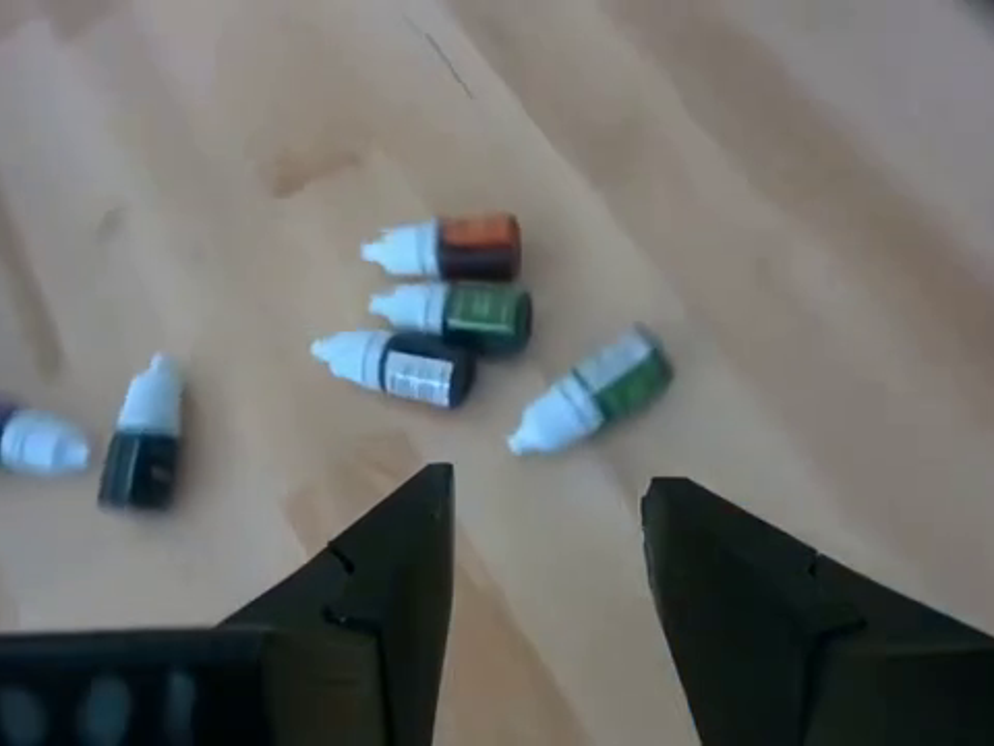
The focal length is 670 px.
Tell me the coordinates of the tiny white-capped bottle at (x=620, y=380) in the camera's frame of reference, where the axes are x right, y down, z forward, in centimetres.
(3.4, 0.0, 17.9)

